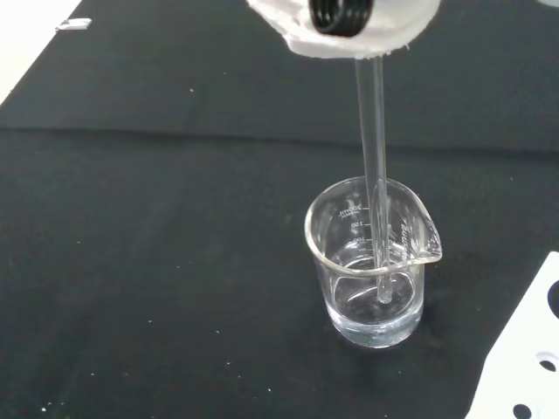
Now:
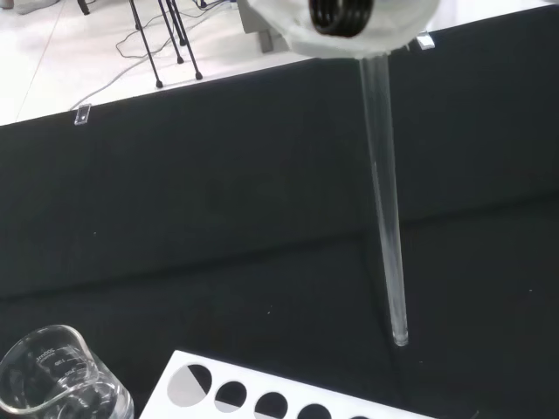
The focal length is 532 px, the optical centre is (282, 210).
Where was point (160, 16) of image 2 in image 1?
out of view
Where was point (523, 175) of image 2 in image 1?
out of view
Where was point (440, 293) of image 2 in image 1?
out of view
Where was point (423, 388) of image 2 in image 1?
out of view
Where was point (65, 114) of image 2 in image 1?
out of view
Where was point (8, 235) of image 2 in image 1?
[266, 76]
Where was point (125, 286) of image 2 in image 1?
[406, 161]
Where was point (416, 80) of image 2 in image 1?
out of view
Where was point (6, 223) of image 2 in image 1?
[263, 62]
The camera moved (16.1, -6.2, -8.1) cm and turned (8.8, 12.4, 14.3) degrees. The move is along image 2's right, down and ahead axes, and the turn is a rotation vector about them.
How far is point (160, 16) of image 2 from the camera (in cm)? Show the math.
Same point in image 1: out of view, so can't triangulate
Depth by eye ≈ 276.5 cm
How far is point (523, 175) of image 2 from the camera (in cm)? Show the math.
Same point in image 1: out of view, so can't triangulate
Depth by eye ≈ 55.8 cm
